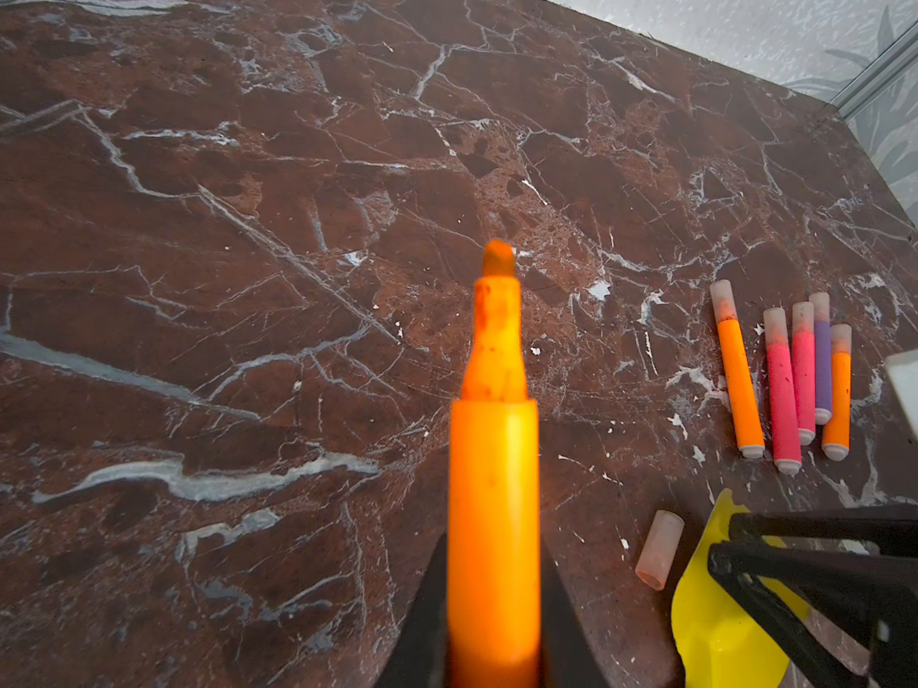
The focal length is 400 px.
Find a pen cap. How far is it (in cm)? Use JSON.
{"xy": [720, 290], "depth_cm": 33.1}
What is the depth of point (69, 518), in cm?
15.5
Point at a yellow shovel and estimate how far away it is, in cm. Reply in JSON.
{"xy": [731, 654], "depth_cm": 20.3}
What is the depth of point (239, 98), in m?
0.264
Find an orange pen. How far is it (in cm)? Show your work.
Pixel: (493, 441)
Endpoints: (449, 463), (538, 463)
Apparent size = 538 - 449 = 89 px
Physical size: about 1.4 cm
Distance from the camera = focal length * physical size / apparent size = 400 * 1.4 / 89 = 6.3 cm
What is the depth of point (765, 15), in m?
0.561
